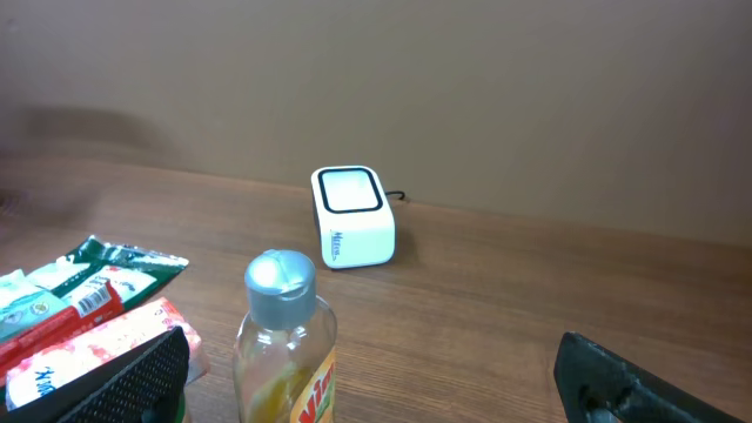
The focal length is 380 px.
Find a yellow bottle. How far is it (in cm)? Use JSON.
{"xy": [283, 360], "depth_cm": 17.4}
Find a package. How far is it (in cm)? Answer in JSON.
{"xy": [61, 363], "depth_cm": 18.2}
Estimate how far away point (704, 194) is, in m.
0.531
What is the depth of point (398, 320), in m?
0.381
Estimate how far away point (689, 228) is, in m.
0.557
